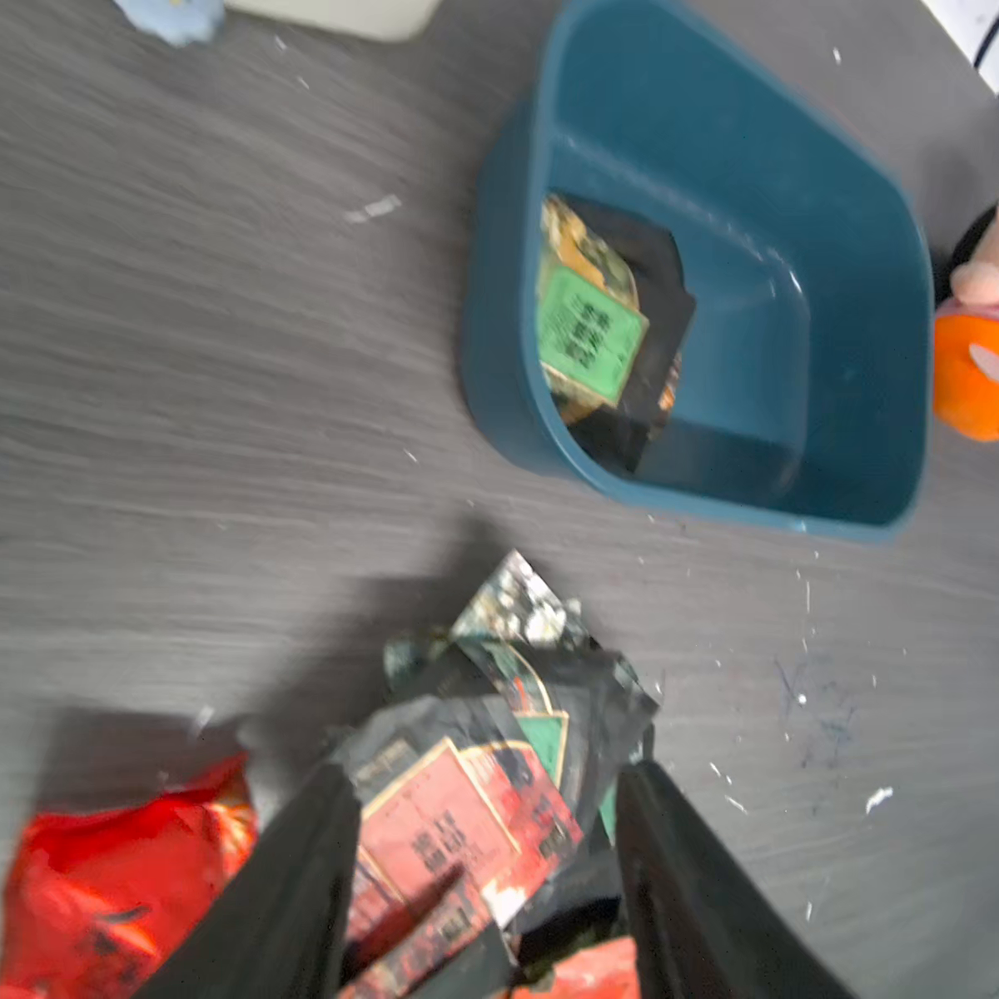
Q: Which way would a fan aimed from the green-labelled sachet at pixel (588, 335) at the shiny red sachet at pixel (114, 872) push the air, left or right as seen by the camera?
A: Left.
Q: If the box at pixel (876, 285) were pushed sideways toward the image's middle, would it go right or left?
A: Left.
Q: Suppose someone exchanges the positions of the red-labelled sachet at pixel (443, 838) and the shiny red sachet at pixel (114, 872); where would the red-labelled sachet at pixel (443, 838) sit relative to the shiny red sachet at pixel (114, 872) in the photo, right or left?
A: Left.
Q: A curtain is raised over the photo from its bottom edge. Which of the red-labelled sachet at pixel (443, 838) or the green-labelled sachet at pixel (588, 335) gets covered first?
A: The red-labelled sachet.
